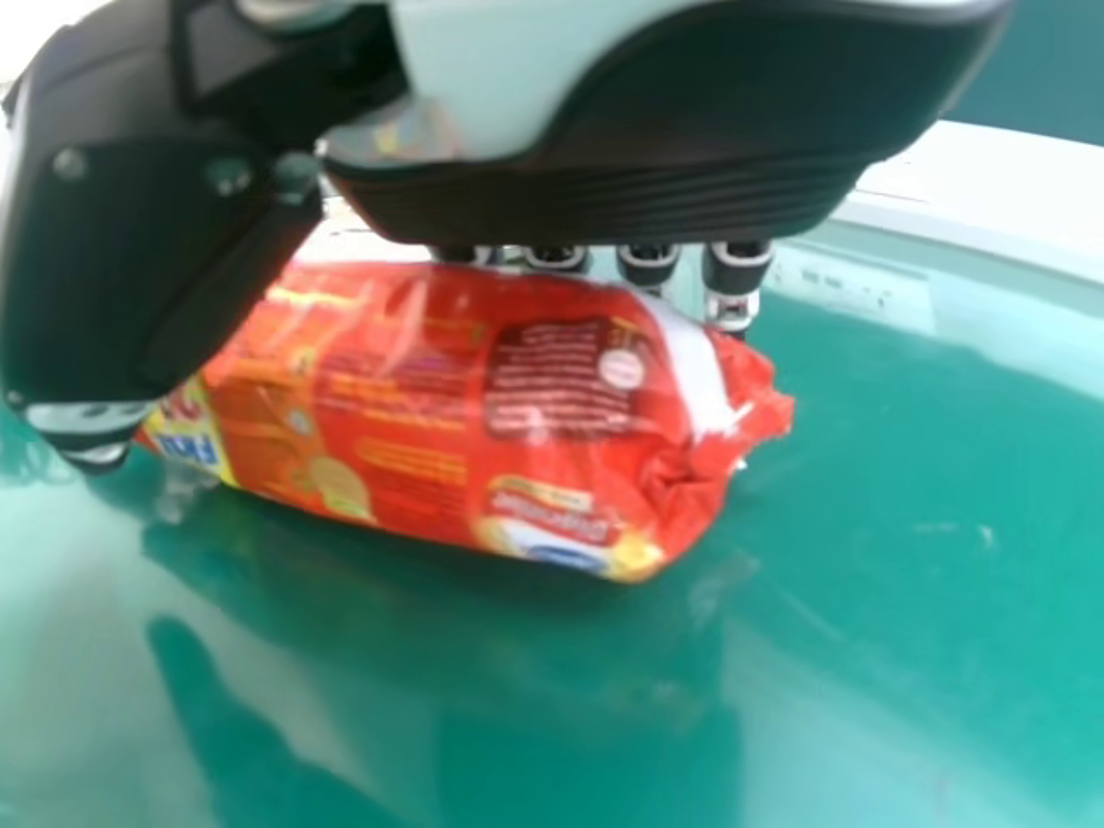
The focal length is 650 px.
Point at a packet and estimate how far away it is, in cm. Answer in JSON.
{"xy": [452, 406], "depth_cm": 11.4}
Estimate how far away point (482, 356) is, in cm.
11.6
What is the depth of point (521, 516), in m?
0.11
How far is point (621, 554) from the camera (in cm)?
11.1
